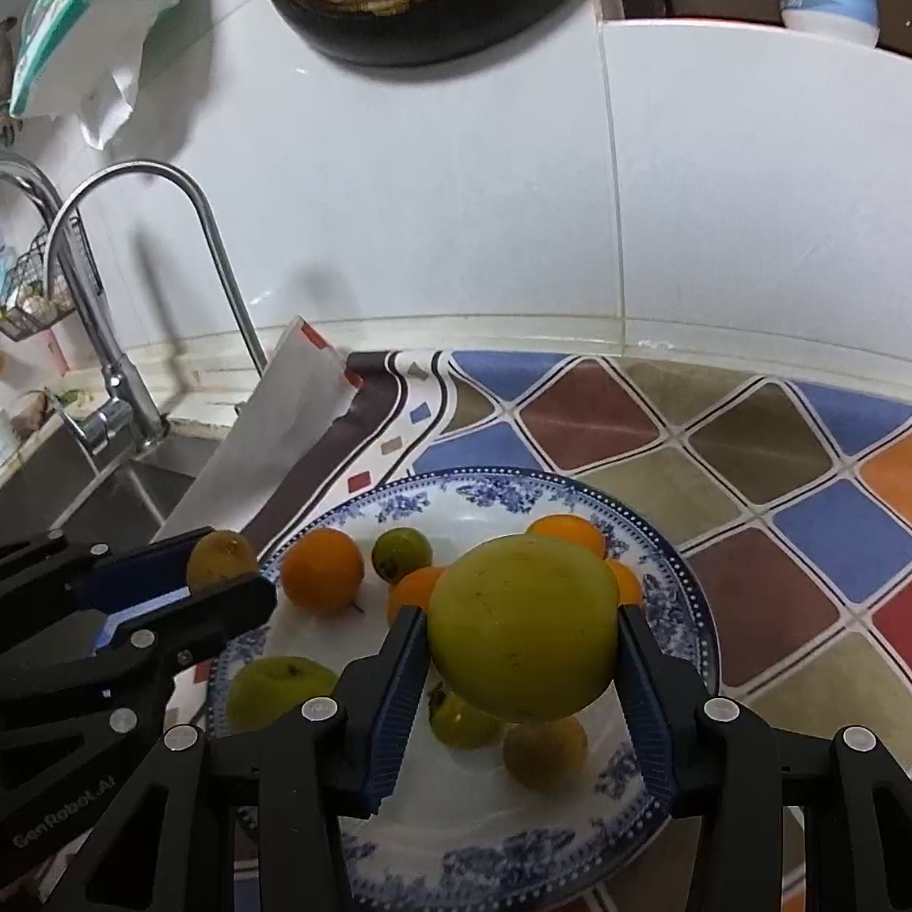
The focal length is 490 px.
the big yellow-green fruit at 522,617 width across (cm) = 4.4
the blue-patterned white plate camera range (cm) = 12.9
